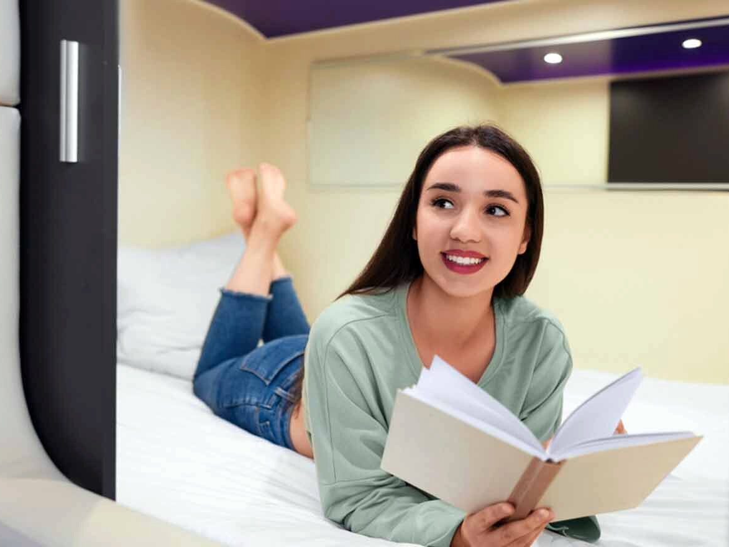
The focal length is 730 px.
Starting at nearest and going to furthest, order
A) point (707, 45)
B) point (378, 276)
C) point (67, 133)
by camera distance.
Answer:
point (67, 133), point (378, 276), point (707, 45)

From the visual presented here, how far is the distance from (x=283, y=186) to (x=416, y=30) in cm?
87

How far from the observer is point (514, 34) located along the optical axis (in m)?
2.57

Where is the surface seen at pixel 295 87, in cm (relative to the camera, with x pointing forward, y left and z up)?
(318, 30, 81)

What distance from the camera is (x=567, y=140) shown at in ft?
8.09

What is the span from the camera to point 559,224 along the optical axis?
2510mm

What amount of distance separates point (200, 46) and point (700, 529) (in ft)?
8.63

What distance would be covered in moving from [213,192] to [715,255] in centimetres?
202

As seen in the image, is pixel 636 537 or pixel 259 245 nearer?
pixel 636 537

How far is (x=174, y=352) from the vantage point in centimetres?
229

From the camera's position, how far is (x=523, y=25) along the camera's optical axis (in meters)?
2.55

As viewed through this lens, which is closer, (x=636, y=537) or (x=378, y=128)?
(x=636, y=537)

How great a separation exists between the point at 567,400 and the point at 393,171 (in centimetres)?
133

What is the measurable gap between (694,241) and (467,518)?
171 cm

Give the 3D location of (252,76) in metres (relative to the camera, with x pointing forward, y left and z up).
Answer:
(3.25, 0.50, 0.88)

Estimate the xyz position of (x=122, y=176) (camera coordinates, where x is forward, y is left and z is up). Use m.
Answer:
(2.82, 0.93, 0.37)

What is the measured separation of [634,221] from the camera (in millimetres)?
2364

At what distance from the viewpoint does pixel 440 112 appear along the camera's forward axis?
9.17 feet

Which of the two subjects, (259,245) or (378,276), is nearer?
(378,276)

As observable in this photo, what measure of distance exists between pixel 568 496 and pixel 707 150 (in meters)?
1.75

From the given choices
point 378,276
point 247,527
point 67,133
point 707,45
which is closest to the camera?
point 67,133

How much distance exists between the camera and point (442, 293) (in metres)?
1.20

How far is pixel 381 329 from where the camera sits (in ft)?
3.83
